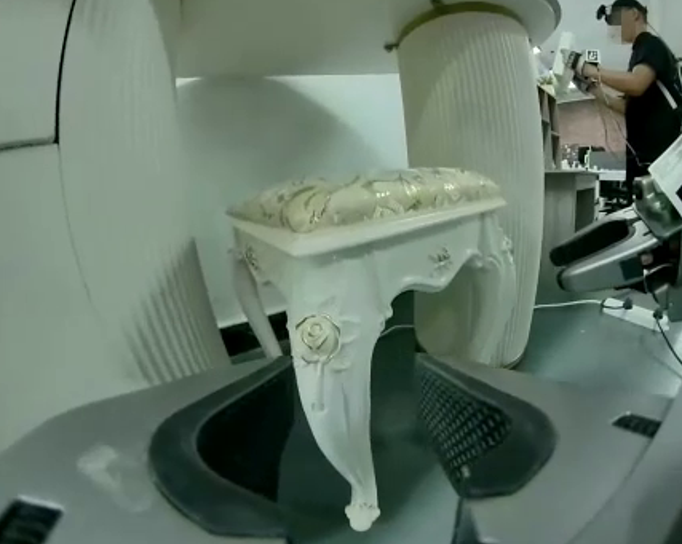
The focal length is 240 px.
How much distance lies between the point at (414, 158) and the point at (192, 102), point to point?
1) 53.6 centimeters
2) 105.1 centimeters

1

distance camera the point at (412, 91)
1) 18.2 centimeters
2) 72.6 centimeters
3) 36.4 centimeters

3

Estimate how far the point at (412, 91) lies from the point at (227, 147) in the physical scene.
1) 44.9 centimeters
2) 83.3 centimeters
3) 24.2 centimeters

1

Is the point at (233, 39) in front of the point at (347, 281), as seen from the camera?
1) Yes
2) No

2

